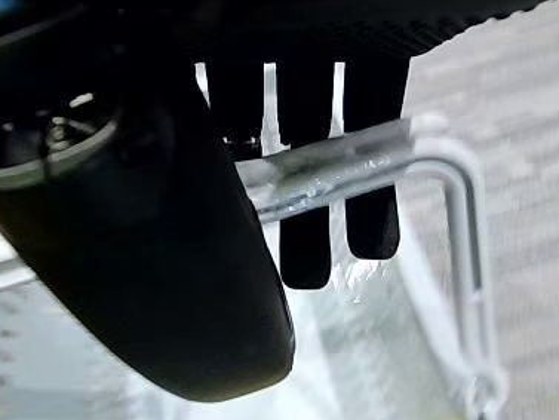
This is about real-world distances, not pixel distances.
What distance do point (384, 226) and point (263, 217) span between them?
37 mm

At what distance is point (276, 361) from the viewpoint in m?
0.10

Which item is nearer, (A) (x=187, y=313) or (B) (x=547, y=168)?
(A) (x=187, y=313)

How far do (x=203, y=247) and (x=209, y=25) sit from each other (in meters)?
0.03

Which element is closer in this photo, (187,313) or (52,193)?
(52,193)

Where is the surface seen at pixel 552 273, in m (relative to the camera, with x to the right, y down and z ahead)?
(0.402, 0.094, 0.672)

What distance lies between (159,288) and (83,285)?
0.01 m

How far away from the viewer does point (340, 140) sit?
10.4cm

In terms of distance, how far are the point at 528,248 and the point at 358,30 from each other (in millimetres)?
747

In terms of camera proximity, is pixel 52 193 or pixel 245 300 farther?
pixel 245 300

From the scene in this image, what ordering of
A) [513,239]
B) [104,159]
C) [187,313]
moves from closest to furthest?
[104,159] < [187,313] < [513,239]

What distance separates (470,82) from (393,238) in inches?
39.25

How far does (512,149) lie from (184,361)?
35.42 inches

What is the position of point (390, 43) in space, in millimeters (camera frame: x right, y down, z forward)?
(18, -27, 73)

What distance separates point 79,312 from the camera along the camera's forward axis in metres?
0.07

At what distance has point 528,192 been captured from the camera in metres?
0.78

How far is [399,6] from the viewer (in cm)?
6.0

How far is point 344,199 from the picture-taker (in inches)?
4.31

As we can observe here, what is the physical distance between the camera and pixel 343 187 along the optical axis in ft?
0.34

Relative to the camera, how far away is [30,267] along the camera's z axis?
0.218ft

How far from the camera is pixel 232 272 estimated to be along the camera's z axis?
0.253ft

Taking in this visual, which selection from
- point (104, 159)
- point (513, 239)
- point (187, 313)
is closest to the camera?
point (104, 159)

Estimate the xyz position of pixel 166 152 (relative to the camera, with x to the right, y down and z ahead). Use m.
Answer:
(-0.016, -0.008, 0.061)
